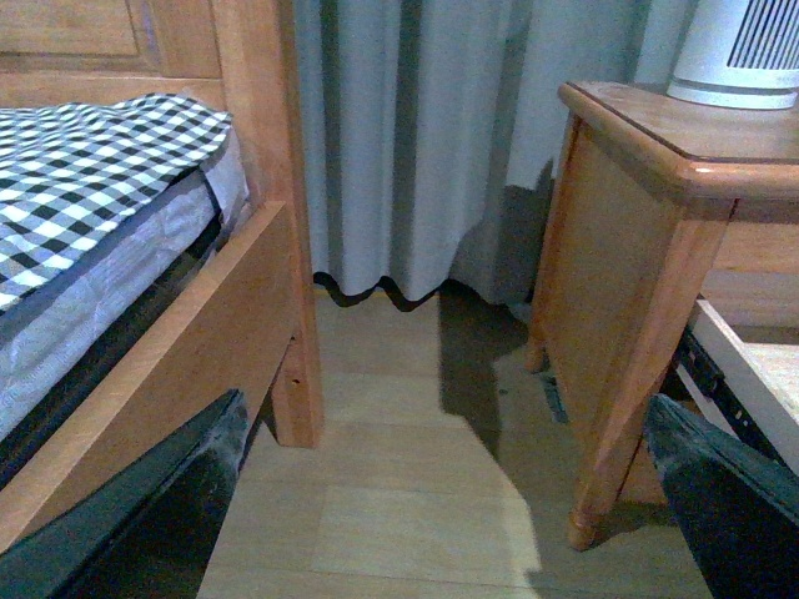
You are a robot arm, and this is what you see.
What is the lateral distance, with direction, from the gripper tips to the drawer at column 755, row 379 in cm? Tell me briefly. Answer: Best guess: 23.1 cm to the right.
Along the tool's pointing axis, how far past the tip is the drawer at column 755, row 379 in cm? Tell me briefly. Answer: It's 18.5 cm.
